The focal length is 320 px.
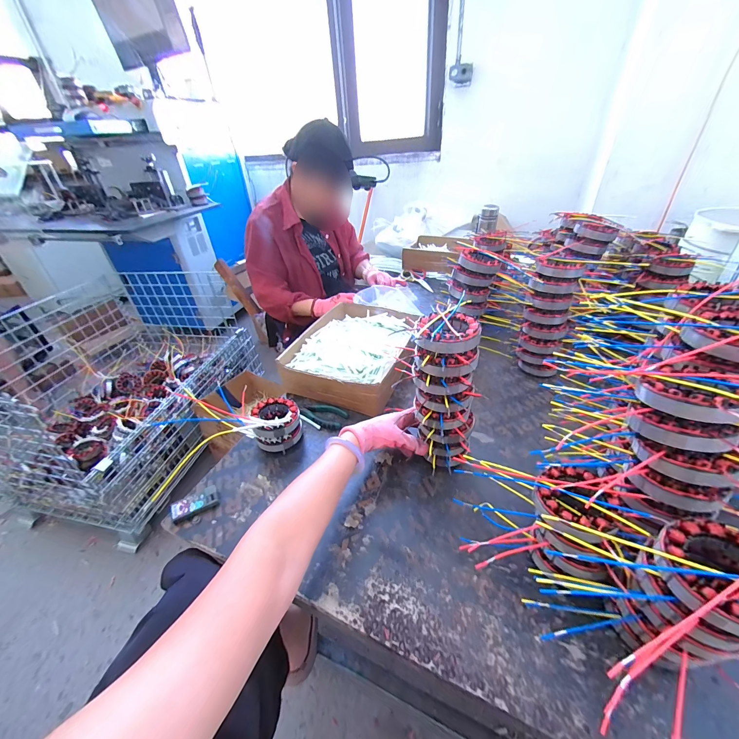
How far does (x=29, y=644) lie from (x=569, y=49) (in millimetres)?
2786

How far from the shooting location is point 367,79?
1.332 metres

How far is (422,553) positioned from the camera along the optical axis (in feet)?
1.444

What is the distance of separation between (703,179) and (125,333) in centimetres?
237.1

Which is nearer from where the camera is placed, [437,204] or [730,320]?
[730,320]

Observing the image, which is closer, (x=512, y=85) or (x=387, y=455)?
(x=387, y=455)

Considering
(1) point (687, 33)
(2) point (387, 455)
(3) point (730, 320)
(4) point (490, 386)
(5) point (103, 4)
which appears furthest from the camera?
(5) point (103, 4)

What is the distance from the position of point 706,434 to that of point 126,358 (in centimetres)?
184.5

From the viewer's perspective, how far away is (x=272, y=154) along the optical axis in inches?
82.58

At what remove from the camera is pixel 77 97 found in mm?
1477

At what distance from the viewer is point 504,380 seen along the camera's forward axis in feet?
2.393

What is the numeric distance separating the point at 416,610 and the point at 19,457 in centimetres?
135.0

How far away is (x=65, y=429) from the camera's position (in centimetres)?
118.3

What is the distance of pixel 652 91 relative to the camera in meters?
1.060

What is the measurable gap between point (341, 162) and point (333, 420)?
2.544 feet

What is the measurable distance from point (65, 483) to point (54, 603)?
38.2cm

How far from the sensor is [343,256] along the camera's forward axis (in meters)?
1.173

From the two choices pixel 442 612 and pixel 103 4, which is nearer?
pixel 442 612

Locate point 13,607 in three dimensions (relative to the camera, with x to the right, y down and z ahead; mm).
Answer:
(-1052, 704, 934)

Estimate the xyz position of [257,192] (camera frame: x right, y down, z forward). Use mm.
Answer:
(-751, -1192, 2121)

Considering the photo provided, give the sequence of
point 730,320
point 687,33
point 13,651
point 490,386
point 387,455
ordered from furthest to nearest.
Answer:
point 687,33
point 13,651
point 490,386
point 387,455
point 730,320

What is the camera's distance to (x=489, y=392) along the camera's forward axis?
27.62 inches

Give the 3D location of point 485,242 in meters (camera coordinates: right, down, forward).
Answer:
(0.324, -0.357, 0.885)
